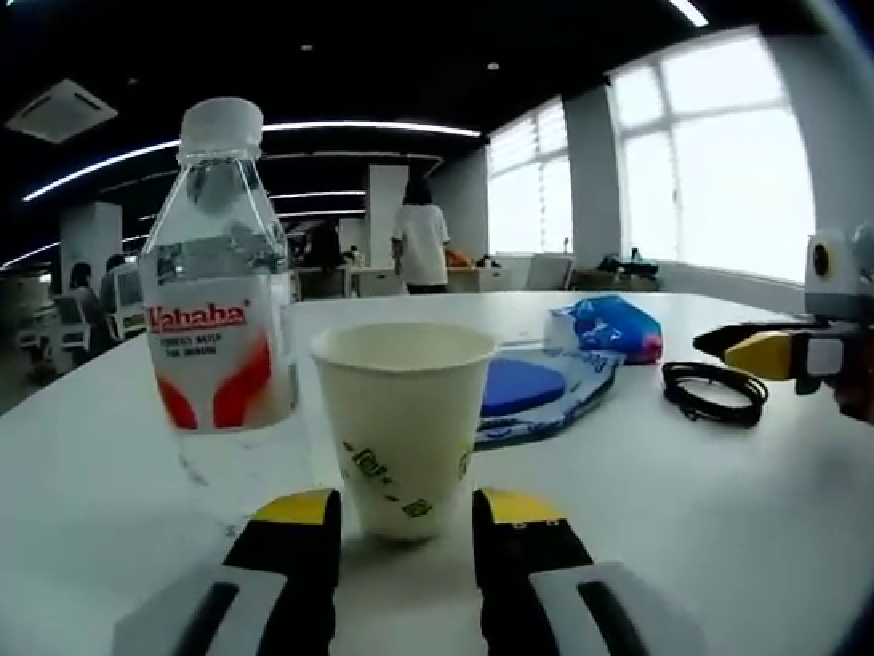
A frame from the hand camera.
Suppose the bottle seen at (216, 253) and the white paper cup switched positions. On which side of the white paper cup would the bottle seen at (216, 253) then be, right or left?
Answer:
right
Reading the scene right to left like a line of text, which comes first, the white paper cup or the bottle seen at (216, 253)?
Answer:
the white paper cup
